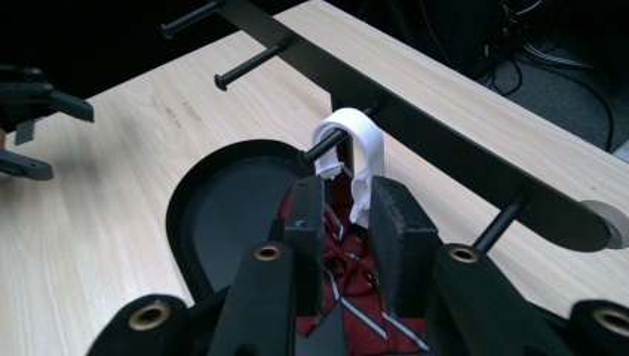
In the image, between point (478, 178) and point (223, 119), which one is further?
point (223, 119)

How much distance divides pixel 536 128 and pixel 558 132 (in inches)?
0.86

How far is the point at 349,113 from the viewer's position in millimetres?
133

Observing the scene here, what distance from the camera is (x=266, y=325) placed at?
0.050 meters

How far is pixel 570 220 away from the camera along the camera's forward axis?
0.328 ft

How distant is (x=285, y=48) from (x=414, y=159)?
8.83 inches

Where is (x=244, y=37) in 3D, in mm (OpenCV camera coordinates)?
(-117, -235, 540)

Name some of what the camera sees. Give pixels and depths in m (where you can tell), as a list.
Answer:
- rack (445, 149): 0.122 m
- tie (356, 282)
- band (364, 140)
- peg (322, 147): 0.129 m

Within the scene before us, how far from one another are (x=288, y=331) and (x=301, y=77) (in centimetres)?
43.9

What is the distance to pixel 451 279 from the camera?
2.38 inches

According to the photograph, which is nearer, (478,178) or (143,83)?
(478,178)

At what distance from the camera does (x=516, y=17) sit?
1.243m

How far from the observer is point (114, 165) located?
1.291ft

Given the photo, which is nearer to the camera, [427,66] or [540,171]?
[540,171]

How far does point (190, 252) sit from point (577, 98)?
62.10 inches

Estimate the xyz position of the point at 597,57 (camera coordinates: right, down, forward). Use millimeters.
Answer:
(1124, -479, 1272)

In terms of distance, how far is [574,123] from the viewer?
1216mm

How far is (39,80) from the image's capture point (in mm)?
344
